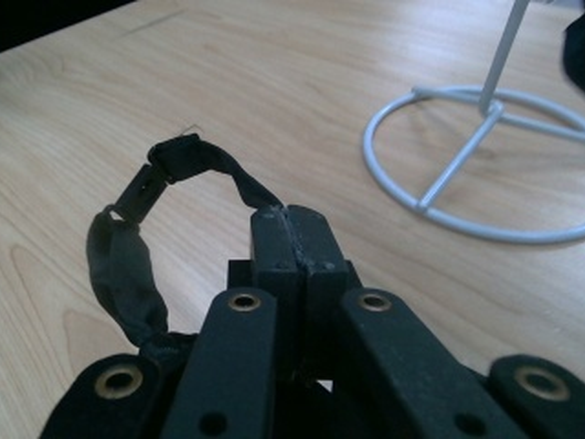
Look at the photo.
1. Does the camera see the point at [446, 202] at a greater distance than the point at [436, 105]? Return a boolean.
False
2. Tell me the distance from the camera to the point at [302, 132]. (in metres)
I'd say 0.258 m.
3. Let me know the depth of the point at [264, 328]. (in metres)
It's roughly 0.064 m from the lens.
4. Report the depth value at the point at [205, 224]. (in metres)
About 0.204 m.
5. distance from camera to the point at [487, 92] in metres?
The camera is 0.214 m from the point at [487, 92].
6. How far is the point at [485, 154] from where the picture was taken in metres?
Roughly 0.240 m from the viewpoint.
